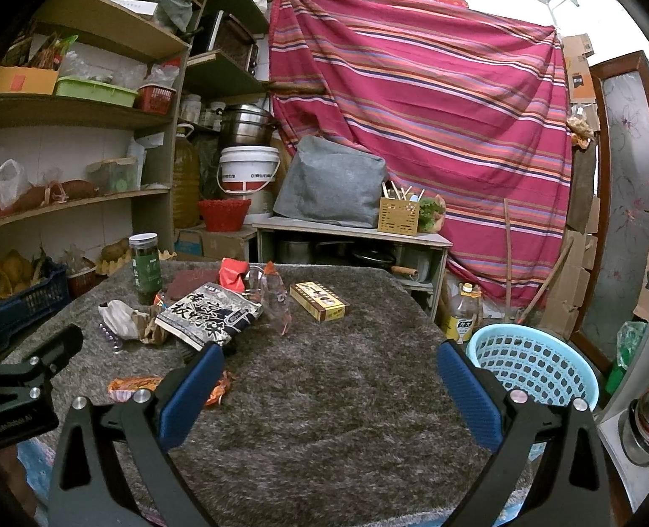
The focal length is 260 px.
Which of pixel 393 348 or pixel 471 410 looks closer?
pixel 471 410

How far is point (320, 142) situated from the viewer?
103.0 cm

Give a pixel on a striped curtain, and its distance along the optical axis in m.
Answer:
(434, 115), 1.087 m

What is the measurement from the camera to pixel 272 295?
357 millimetres

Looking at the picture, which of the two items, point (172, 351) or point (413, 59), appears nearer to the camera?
point (172, 351)

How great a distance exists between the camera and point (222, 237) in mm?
908

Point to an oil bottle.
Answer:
[465,313]

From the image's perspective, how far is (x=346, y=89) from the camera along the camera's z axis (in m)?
1.13

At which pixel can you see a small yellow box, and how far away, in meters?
[320, 302], 0.434 meters

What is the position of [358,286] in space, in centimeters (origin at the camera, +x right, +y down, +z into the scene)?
(7.3, 4.9, 55.2)

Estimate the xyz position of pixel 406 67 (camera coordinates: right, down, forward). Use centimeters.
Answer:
(40.9, -99.7, 99.3)

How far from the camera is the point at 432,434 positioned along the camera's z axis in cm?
19.3

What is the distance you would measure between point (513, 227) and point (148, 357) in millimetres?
1657

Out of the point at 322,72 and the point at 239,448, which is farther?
the point at 322,72

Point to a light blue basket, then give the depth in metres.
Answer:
(535, 364), 0.341 metres

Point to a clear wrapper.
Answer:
[278, 301]

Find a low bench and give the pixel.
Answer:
[349,230]

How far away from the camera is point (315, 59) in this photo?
1081mm

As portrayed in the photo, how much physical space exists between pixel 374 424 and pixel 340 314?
22.6cm

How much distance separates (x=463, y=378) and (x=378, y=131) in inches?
52.09

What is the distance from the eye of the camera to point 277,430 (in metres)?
0.20

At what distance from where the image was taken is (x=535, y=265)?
1212mm

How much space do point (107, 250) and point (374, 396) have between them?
102.9 centimetres
